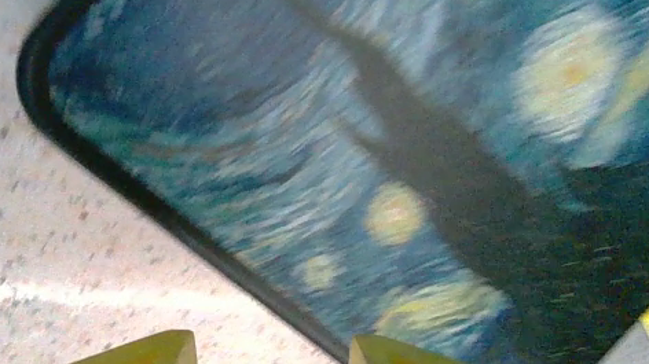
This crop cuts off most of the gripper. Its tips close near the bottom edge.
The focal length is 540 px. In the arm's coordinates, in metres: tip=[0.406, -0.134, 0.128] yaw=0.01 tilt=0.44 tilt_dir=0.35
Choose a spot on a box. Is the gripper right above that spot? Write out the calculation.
Box: pixel (402, 111)
Going straight down, the gripper lands at: (147, 169)
Error right in the picture ≈ 0.043 m
Error up in the picture ≈ 0.036 m
Picture right, in the arm's axes = (cos(yaw), sin(yaw)) = (cos(0.01), sin(0.01)) = (1.000, 0.010)
Picture up, in the arm's axes = (-sin(yaw), cos(yaw)) = (-0.010, 1.000)
Move = error right × picture right + error up × picture up = 0.043 × (1.000, 0.010) + 0.036 × (-0.010, 1.000) = (0.043, 0.036) m
Target = tip + move = (0.406, -0.134) + (0.043, 0.036) = (0.449, -0.098) m
Length of the move = √(0.043² + 0.036²) = 0.056 m
Lined up (within 0.02 m)? 0.056 ≥ 0.02, so no
